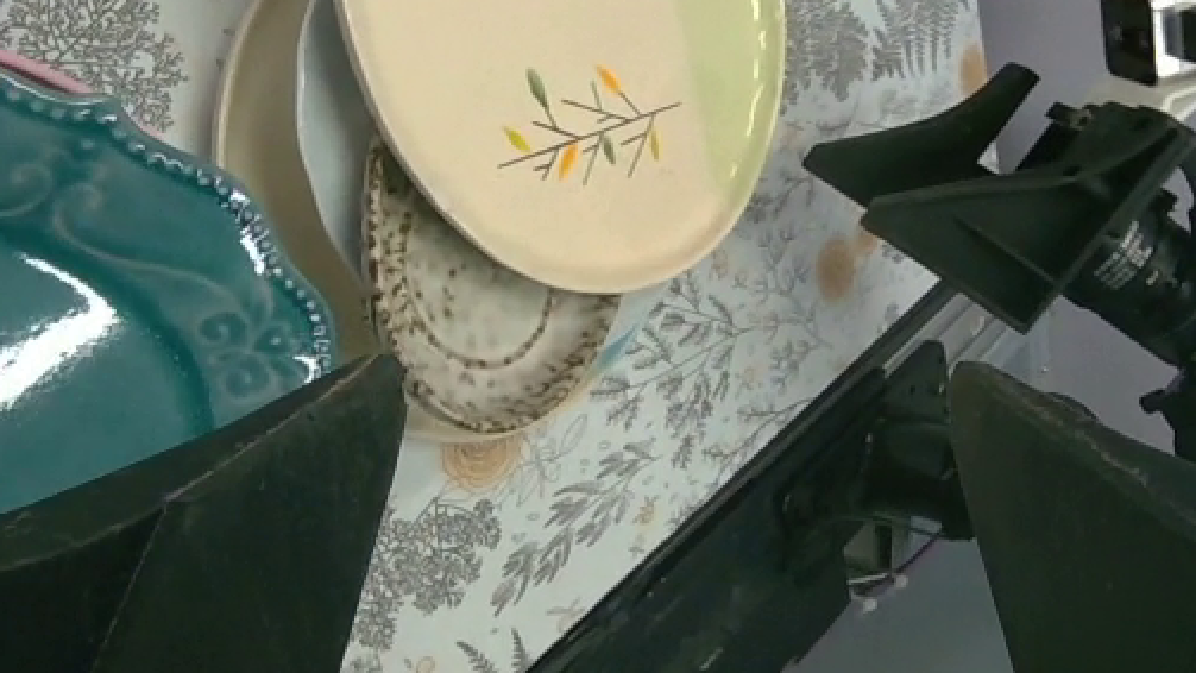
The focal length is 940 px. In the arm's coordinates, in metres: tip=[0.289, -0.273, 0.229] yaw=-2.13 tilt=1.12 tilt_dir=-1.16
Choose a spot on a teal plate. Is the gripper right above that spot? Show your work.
Teal plate: pixel (127, 312)
Where the gripper would land: (250, 318)
Gap right in the picture ≈ -0.026 m
Gap up in the picture ≈ 0.002 m
Picture right, in the arm's axes = (cos(yaw), sin(yaw)) = (cos(-2.13), sin(-2.13)) = (-0.531, -0.848)
Picture up, in the arm's axes = (-sin(yaw), cos(yaw)) = (0.848, -0.531)
Move = gap right × picture right + gap up × picture up = -0.026 × (-0.531, -0.848) + 0.002 × (0.848, -0.531) = (0.016, 0.021) m
Target = tip + move = (0.289, -0.273) + (0.016, 0.021) = (0.305, -0.252) m
Distance to move = √(0.016² + 0.021²) = 0.026 m
Lined up (within 0.02 m)? 0.026 ≥ 0.02, so no
